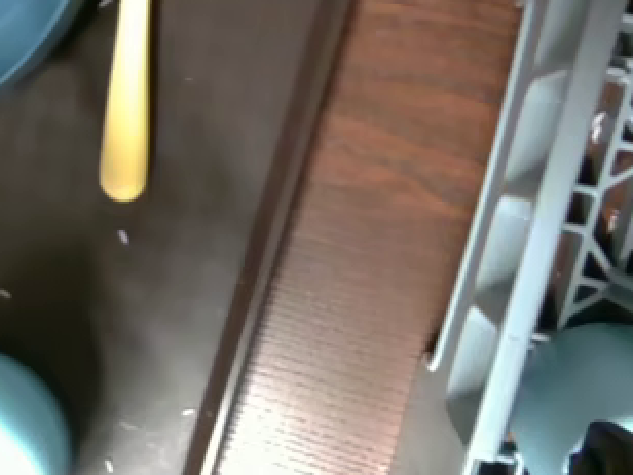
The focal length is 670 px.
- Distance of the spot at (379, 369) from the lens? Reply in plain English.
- The distance between the lens and the spot at (379, 369) is 308 millimeters.
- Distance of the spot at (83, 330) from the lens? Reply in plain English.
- The distance between the lens and the spot at (83, 330) is 314 millimeters.
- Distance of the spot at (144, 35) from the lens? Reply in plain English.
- The distance between the lens and the spot at (144, 35) is 290 millimeters.
